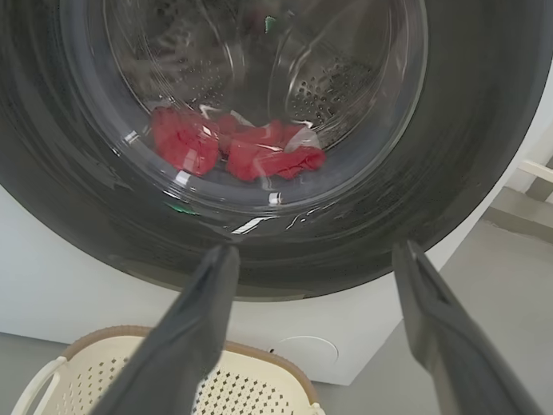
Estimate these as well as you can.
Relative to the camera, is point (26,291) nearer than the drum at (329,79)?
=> no
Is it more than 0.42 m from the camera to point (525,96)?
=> no
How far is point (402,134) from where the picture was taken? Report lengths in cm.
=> The depth is 34.4 cm.
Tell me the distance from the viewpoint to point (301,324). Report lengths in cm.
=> Close to 51.9 cm.
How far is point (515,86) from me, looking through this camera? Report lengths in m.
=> 0.290 m or so.
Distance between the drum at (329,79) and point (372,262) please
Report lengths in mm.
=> My estimate is 197 mm.
